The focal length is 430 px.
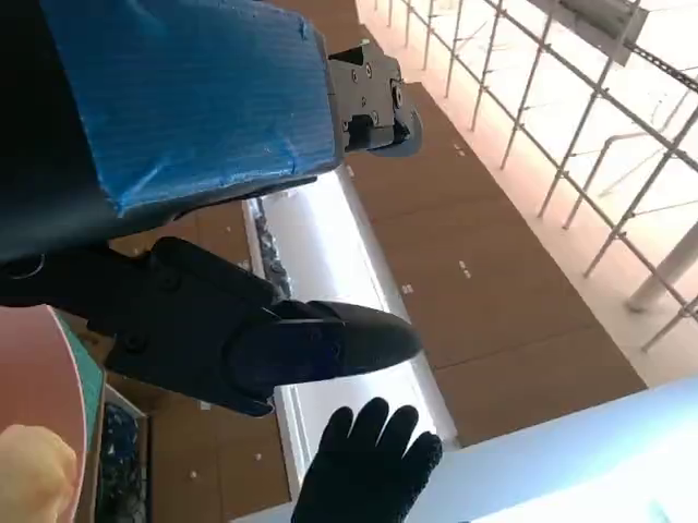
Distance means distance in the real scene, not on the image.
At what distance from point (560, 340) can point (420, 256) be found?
70.6 cm

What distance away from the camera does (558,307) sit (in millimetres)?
1858

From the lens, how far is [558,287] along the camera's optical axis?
1923mm

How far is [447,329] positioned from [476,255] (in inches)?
17.36

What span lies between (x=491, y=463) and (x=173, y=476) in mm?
1160

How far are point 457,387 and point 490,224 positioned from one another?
0.898m

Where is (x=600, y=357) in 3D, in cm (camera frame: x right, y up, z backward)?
(101.7, -37.7, -170.7)

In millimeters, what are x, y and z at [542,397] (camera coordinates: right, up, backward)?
(742, -506, -1617)

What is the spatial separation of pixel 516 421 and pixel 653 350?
1.102m

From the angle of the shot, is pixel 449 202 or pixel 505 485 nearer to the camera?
pixel 505 485

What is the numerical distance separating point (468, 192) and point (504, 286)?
2.046ft

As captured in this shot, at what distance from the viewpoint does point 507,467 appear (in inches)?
39.14

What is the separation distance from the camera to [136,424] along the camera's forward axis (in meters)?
1.566

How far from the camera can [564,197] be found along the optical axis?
2.822 m

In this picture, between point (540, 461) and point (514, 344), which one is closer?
point (540, 461)

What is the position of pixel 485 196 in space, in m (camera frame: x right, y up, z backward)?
(0.742, 0.364, -2.293)

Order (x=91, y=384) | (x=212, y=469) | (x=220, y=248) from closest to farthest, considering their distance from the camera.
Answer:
(x=91, y=384) → (x=212, y=469) → (x=220, y=248)

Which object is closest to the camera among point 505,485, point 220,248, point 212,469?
point 505,485

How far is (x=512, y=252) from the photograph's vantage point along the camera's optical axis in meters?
2.058

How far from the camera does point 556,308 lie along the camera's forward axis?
1855 millimetres

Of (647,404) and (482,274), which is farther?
(482,274)

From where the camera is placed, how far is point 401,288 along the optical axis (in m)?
1.963

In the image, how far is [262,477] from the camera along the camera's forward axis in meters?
1.548
